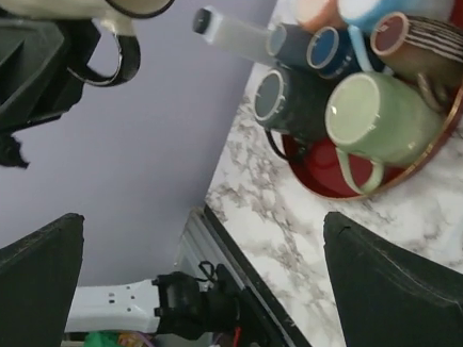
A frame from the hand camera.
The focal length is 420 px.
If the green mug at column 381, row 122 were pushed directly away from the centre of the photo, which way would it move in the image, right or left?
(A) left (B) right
B
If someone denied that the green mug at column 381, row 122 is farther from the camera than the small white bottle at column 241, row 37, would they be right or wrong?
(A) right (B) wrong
A
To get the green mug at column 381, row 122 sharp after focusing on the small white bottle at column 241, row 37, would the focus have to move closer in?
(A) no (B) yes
B
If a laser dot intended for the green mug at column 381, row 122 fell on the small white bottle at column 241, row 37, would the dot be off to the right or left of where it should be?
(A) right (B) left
B
